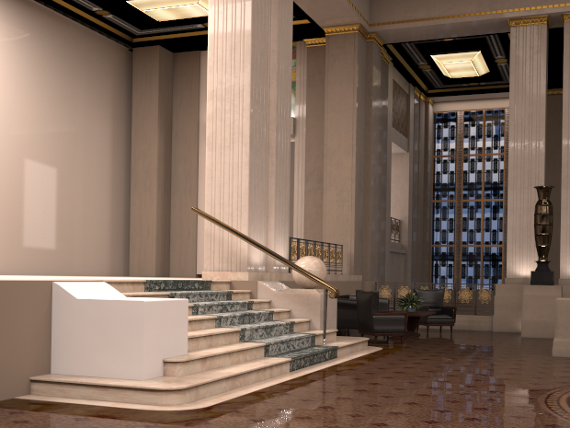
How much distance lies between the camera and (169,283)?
995 cm

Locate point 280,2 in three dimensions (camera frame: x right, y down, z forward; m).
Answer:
(-0.07, -3.32, 13.07)

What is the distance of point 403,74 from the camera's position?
70.6 ft

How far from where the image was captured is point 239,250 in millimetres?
11711

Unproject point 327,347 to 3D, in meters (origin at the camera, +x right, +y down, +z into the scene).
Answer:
(0.54, 1.68, 10.17)

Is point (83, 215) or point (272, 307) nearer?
point (272, 307)

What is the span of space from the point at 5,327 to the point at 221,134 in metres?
6.06

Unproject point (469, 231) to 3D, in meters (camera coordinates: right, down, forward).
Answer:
(5.44, 0.53, 24.22)

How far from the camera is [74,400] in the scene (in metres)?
6.39

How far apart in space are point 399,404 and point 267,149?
254 inches

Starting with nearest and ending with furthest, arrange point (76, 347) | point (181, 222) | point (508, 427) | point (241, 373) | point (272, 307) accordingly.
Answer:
point (508, 427)
point (76, 347)
point (241, 373)
point (272, 307)
point (181, 222)

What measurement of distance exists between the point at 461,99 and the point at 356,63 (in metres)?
8.05

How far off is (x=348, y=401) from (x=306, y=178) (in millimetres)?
11823

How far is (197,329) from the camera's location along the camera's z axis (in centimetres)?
856

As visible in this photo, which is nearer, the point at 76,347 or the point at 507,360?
the point at 76,347

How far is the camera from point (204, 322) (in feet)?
28.8

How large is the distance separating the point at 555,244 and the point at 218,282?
14.2 m

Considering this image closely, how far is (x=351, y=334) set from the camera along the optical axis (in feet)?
48.3

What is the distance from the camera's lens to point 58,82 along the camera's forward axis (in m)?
16.8

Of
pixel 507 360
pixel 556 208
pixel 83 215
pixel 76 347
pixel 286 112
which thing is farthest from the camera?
pixel 556 208

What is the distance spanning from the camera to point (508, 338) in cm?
1457

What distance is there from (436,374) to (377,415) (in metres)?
2.93
